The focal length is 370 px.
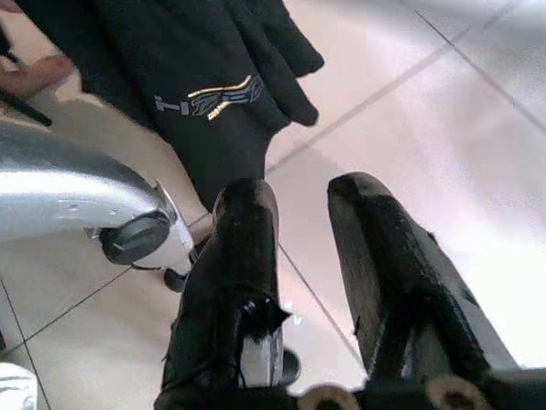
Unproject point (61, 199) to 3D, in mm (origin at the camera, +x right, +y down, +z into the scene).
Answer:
(-155, -4, 273)

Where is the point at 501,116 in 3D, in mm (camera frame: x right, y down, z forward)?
(422, -164, 669)

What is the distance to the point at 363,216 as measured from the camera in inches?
2.98

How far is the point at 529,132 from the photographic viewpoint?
0.649 metres

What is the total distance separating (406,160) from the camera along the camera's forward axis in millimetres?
678

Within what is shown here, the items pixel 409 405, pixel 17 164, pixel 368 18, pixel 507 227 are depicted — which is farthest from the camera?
pixel 368 18

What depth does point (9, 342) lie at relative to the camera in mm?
757

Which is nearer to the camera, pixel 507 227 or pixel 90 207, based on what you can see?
pixel 90 207

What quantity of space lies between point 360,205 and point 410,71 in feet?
2.454

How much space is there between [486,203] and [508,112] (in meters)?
0.184

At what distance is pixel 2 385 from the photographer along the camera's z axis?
637 millimetres

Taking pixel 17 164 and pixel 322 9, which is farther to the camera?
pixel 322 9

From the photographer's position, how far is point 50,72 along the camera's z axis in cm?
88.2

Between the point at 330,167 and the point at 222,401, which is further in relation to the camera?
the point at 330,167

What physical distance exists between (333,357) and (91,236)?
0.442m

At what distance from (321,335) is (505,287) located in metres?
0.311

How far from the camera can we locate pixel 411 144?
68.4cm

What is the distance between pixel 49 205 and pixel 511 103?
75.2 cm

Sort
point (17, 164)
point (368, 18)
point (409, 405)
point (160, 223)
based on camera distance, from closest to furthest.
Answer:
1. point (409, 405)
2. point (17, 164)
3. point (160, 223)
4. point (368, 18)

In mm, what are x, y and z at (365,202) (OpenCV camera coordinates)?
(20, -1, 78)

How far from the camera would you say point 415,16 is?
29.94 inches

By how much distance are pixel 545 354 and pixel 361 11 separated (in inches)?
28.32

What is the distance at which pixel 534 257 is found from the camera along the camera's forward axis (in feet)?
1.938
